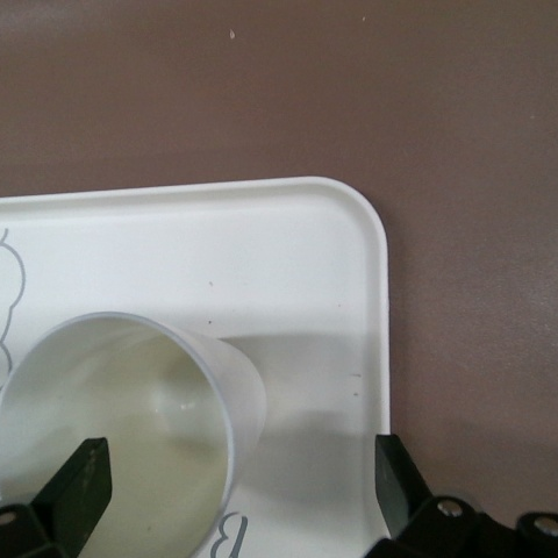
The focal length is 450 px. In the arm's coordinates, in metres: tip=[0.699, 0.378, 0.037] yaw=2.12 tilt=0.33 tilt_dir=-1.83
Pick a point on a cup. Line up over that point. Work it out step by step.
Cup: at (174, 400)
Spot straight below the gripper: (249, 439)
Offset right in the picture ≈ -0.043 m
Offset up in the picture ≈ 0.010 m
Picture right, in the arm's axes = (cos(yaw), sin(yaw)) = (cos(2.12), sin(2.12)) = (-0.522, 0.853)
Picture up, in the arm's axes = (-sin(yaw), cos(yaw)) = (-0.853, -0.522)
Move = offset right × picture right + offset up × picture up = -0.043 × (-0.522, 0.853) + 0.010 × (-0.853, -0.522) = (0.014, -0.042) m
Target = tip + move = (0.699, 0.378) + (0.014, -0.042) = (0.713, 0.336) m
Length of the move = √(0.014² + (-0.042)²) = 0.044 m
Lined up before the move (within 0.02 m)? 0.044 ≥ 0.02, so no
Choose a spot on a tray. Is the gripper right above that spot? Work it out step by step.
Tray: at (267, 266)
Spot straight below the gripper: (249, 439)
Offset right in the picture ≈ 0.001 m
Offset up in the picture ≈ 0.071 m
Picture right, in the arm's axes = (cos(yaw), sin(yaw)) = (cos(2.12), sin(2.12)) = (-0.522, 0.853)
Picture up, in the arm's axes = (-sin(yaw), cos(yaw)) = (-0.853, -0.522)
Move = offset right × picture right + offset up × picture up = 0.001 × (-0.522, 0.853) + 0.071 × (-0.853, -0.522) = (-0.061, -0.036) m
Target = tip + move = (0.699, 0.378) + (-0.061, -0.036) = (0.638, 0.342) m
Length of the move = √((-0.061)² + (-0.036)²) = 0.071 m
Lined up (within 0.02 m)? 0.071 ≥ 0.02, so no
